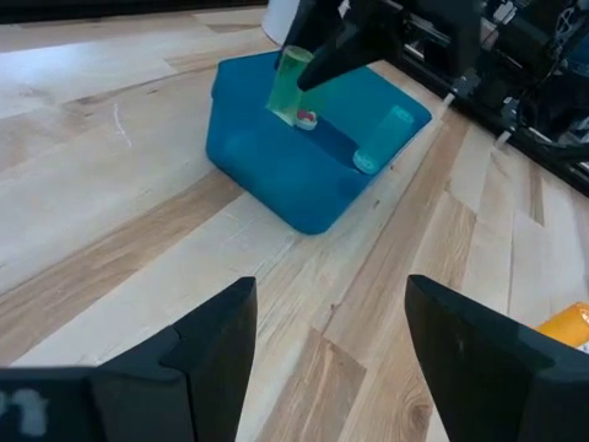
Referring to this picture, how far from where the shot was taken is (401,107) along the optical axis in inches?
14.87

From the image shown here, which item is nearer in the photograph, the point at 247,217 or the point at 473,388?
the point at 473,388

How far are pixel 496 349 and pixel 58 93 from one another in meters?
0.308

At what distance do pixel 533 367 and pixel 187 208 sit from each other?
0.223 meters

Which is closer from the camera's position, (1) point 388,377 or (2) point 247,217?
(1) point 388,377

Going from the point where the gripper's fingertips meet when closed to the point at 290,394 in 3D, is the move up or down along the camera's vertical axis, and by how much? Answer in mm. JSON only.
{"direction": "down", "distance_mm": 66}

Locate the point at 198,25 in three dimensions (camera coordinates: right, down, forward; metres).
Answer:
(-0.109, -0.221, 0.451)

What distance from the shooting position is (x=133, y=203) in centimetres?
23.8

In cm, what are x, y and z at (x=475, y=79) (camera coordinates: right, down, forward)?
(30.4, -23.8, 66.2)

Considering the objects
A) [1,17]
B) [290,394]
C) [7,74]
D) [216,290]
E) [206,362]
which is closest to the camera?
[206,362]

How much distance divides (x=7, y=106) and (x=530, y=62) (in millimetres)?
630

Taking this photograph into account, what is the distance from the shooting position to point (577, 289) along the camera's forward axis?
0.400 meters

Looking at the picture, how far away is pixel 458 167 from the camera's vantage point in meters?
0.487

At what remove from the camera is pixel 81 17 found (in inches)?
14.06

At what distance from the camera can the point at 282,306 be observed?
0.232 meters

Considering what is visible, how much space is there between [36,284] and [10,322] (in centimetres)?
2.0

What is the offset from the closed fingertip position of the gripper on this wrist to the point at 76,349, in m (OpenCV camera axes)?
(-0.105, 0.035, 0.061)

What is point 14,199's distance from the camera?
207 millimetres

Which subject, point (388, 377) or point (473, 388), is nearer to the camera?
point (473, 388)

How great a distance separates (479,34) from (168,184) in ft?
0.730

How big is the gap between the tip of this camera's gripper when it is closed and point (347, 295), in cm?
15.5

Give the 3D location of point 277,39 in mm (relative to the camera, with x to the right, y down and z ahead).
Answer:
(-21, -234, 515)

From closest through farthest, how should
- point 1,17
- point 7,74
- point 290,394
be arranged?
point 290,394 < point 7,74 < point 1,17

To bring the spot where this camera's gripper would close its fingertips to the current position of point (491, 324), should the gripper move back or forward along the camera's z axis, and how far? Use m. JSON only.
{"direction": "back", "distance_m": 0.036}

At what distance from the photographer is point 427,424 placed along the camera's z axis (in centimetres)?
21.7

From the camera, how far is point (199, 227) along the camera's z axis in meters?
0.247

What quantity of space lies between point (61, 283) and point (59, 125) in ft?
0.395
